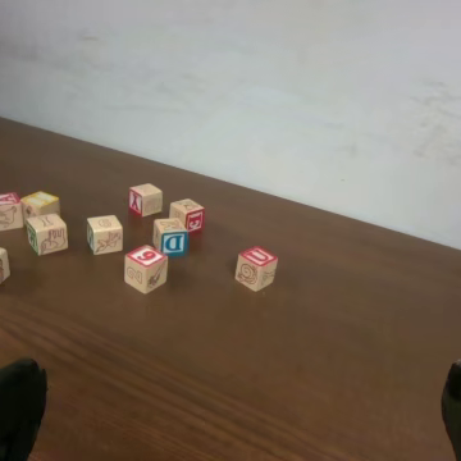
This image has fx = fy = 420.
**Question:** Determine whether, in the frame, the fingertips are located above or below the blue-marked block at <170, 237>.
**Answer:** below

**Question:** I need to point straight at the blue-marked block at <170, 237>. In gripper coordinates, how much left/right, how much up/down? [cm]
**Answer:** 7.9cm to the left, then 12.4cm down

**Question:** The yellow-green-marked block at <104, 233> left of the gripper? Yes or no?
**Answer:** yes

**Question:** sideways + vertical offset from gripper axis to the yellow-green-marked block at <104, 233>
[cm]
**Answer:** 14.5cm to the left, then 11.2cm down

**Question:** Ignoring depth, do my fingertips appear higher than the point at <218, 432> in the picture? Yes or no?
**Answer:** yes

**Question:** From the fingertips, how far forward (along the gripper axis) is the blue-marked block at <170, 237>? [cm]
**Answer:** 33.2cm

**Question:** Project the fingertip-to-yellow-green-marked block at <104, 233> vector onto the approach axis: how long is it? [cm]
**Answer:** 31.8cm

